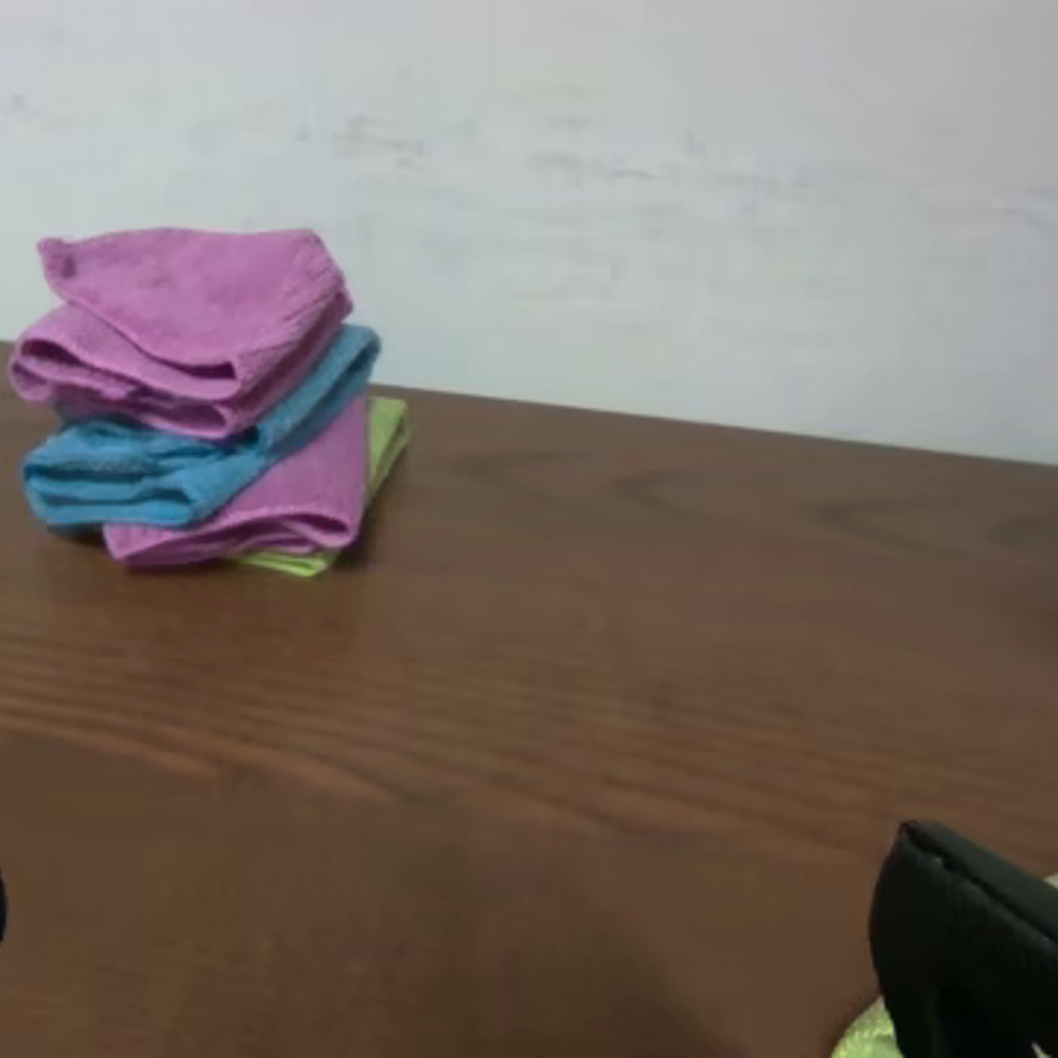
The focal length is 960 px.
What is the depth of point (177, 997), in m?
0.26
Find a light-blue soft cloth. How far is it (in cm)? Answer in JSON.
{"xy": [113, 471], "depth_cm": 40.6}
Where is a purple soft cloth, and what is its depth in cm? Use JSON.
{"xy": [295, 512], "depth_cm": 40.8}
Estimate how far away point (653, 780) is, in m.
0.34
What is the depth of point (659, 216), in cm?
58.7
